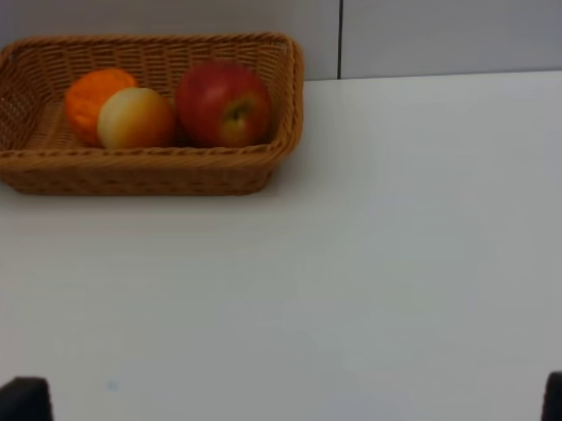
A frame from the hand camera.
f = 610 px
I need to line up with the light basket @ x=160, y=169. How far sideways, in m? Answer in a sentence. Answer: To line the gripper up with the light basket @ x=160, y=169, it needs to move 0.100 metres left.
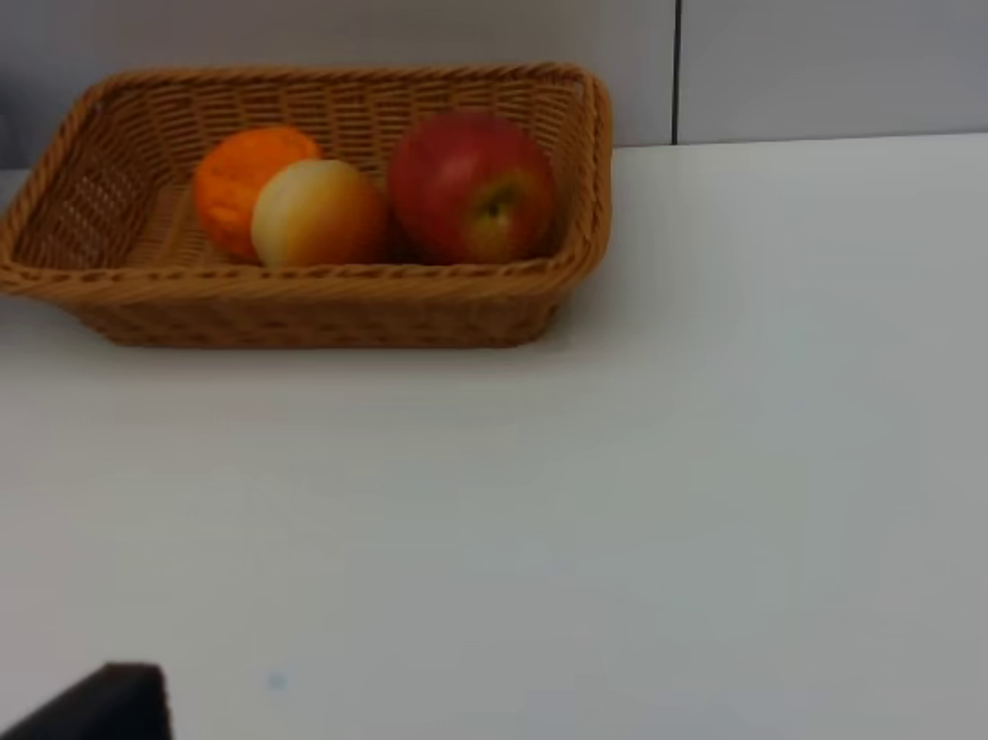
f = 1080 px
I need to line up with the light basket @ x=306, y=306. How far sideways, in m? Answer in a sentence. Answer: To line the gripper up with the light basket @ x=306, y=306, it needs to move 0.130 metres left.
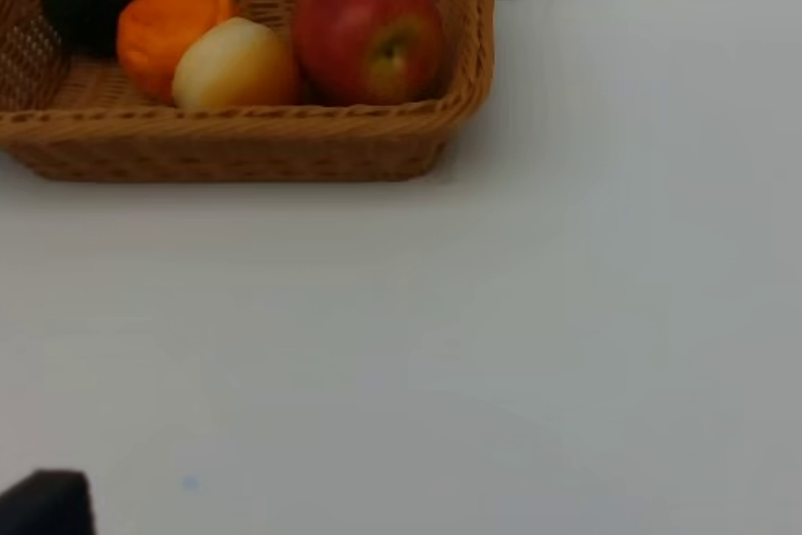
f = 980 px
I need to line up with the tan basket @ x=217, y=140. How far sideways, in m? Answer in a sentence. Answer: To line the gripper up with the tan basket @ x=217, y=140, it needs to move 0.129 metres left.
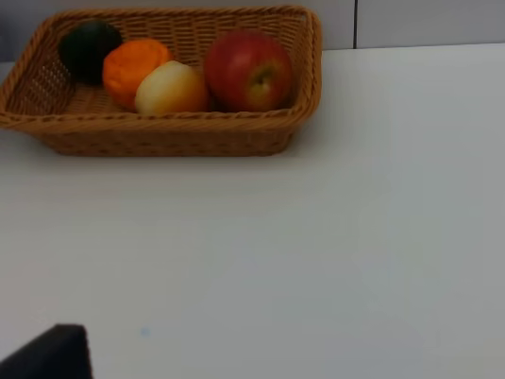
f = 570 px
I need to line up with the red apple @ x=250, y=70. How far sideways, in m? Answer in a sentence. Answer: To line the gripper up with the red apple @ x=250, y=70, it needs to move 0.050 metres left.
